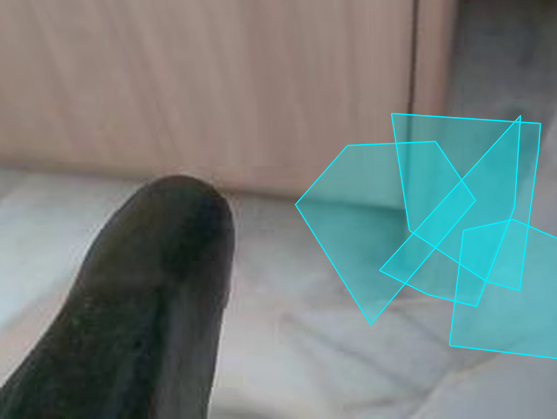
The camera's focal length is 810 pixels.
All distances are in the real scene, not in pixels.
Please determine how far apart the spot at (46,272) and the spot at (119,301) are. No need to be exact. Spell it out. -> Seventy-one centimetres.
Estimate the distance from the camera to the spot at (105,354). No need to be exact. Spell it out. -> Seven centimetres.
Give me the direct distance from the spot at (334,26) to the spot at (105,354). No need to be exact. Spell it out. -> Forty-five centimetres.
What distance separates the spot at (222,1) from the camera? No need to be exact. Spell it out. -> Fifty centimetres.
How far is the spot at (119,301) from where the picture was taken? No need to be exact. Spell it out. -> Seven centimetres.
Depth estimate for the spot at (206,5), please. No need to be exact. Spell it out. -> Fifty-one centimetres.
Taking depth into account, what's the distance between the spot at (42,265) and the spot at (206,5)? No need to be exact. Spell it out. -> Thirty-five centimetres.
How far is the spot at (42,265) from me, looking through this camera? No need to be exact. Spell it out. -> Seventy-six centimetres.
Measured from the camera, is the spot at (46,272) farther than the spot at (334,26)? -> Yes.
